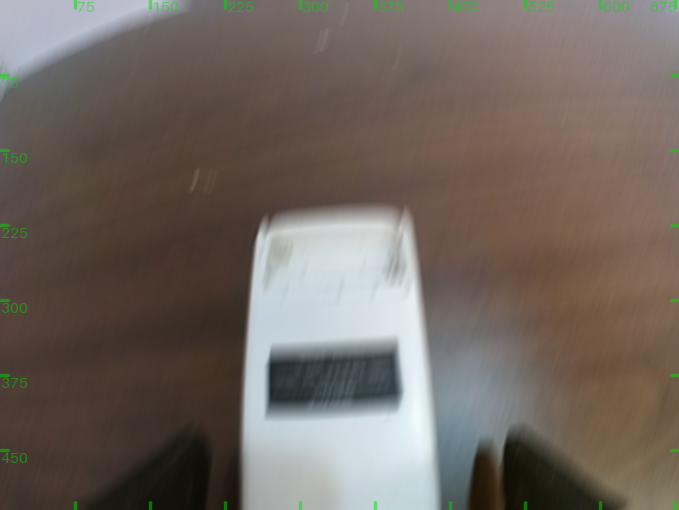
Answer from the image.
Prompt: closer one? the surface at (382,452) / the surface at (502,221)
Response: surface at (382,452)

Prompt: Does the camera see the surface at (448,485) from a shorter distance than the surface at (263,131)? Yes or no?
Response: yes

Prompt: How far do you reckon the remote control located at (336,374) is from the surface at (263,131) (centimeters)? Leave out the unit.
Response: 13.2

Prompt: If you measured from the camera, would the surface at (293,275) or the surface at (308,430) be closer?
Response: surface at (308,430)

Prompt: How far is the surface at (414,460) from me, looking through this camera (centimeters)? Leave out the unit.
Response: 8.6

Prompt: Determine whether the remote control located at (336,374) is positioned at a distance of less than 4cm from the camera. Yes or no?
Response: no

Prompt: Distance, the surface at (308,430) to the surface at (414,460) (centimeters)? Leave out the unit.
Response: 2.9

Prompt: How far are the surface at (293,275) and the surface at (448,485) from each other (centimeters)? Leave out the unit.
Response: 8.5

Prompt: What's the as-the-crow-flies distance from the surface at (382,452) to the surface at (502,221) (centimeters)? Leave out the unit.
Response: 10.2

